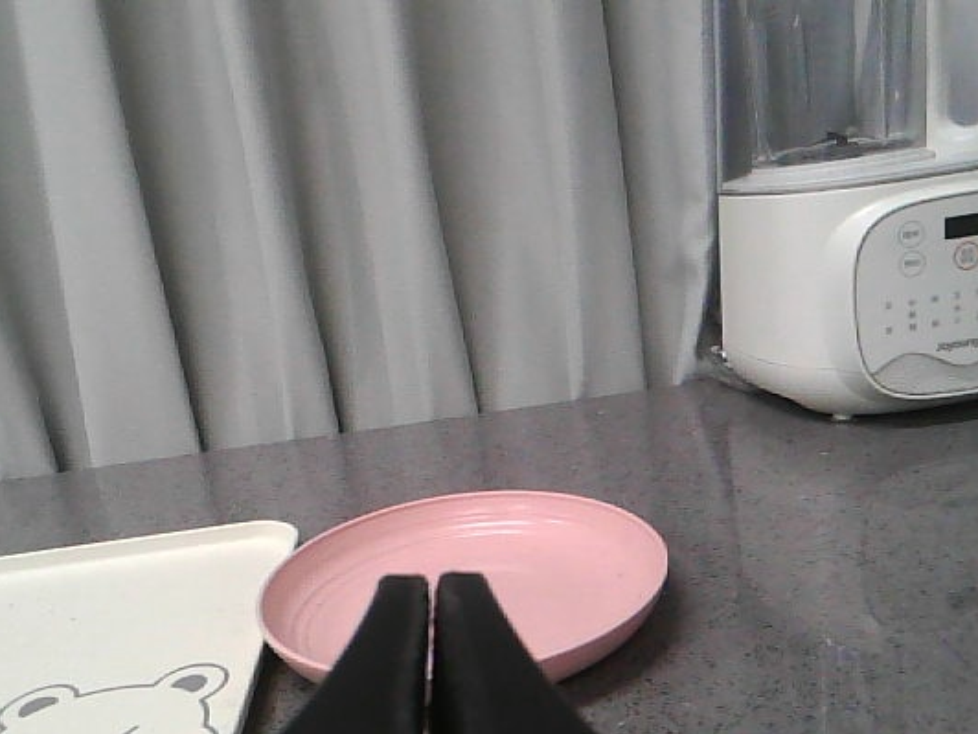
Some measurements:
Operator: in this photo, which way does the tray located at x=56, y=688 have to slide to end up at the pink plate located at x=574, y=569: right or left?
Robot: right
Operator: Which vertical direction in the frame gets the pink plate located at x=574, y=569 over to the tray located at x=56, y=688?
Robot: down
